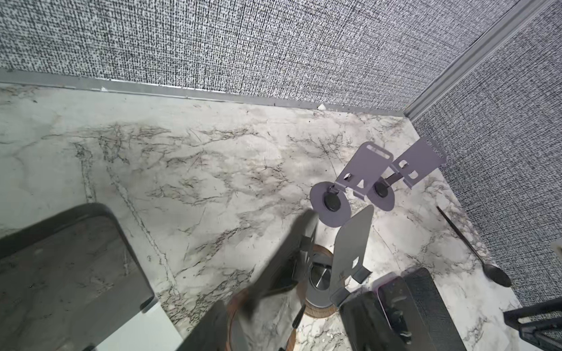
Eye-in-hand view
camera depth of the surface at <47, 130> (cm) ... 28.5
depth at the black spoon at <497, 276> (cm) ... 47.5
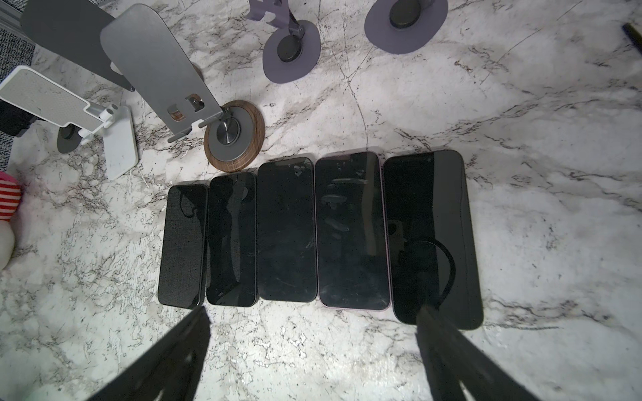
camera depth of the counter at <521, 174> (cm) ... 19.7
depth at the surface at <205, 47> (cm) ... 35.0
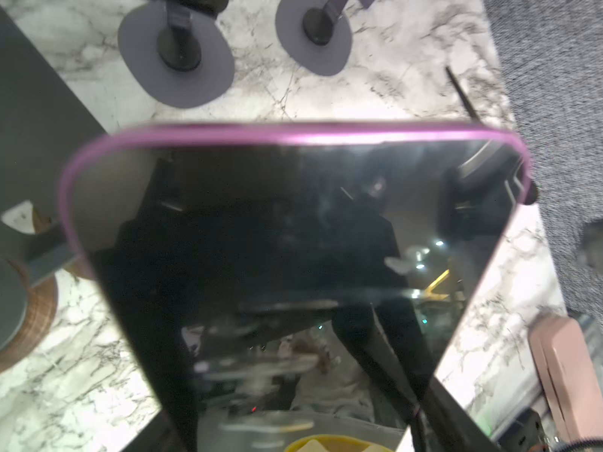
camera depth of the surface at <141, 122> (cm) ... 20.3
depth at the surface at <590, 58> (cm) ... 33.6
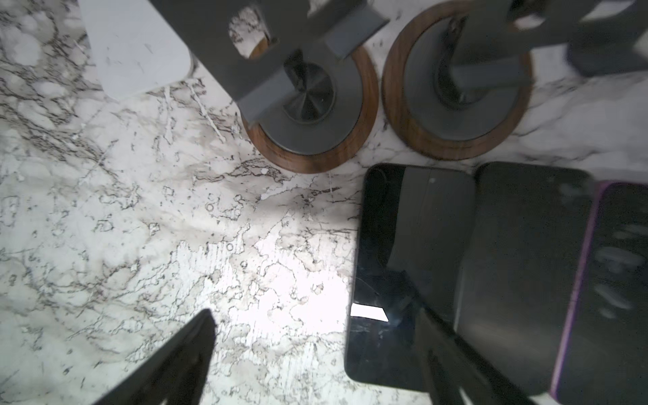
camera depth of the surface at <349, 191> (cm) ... 15.9
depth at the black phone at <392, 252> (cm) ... 15.2
